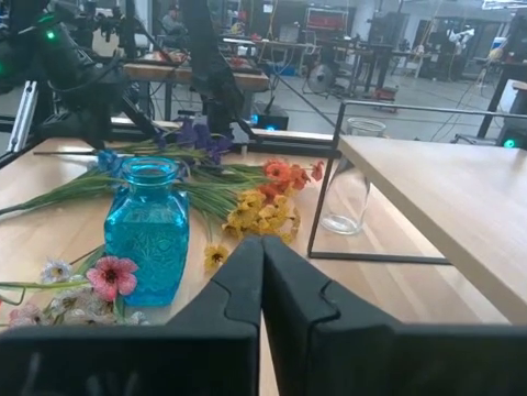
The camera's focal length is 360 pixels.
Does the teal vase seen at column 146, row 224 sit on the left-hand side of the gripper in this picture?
Yes
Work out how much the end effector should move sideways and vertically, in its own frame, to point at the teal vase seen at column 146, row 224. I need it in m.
0.072 metres left, 0.060 metres down
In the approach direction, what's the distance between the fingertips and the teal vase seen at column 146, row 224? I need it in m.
About 0.155 metres
